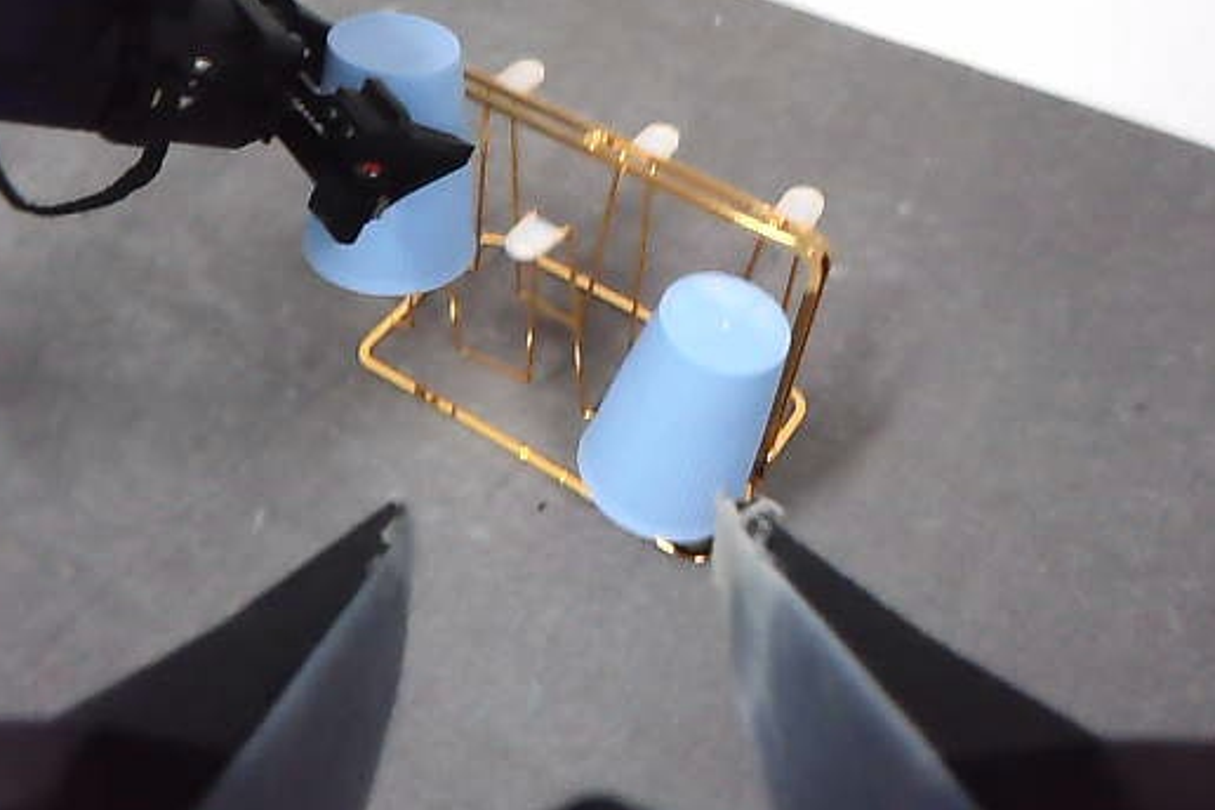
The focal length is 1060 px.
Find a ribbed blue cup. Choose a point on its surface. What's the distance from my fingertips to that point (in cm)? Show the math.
Where the fingertips would meet: at (583, 528), depth ≈ 13.4 cm
Ribbed blue cup: at (672, 439), depth ≈ 44.3 cm
Ahead = object depth - fingertip depth = 44.3 - 13.4 = 30.9 cm
Right of the fingertips ≈ 3.7 cm
Down from the fingertips ≈ 2.3 cm
Distance = √(ahead² + right² + down²) = √(30.9² + 3.7² + 2.3²) = 31.2 cm
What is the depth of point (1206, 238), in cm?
70.5
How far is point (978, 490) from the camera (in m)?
0.56
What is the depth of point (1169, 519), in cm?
55.7
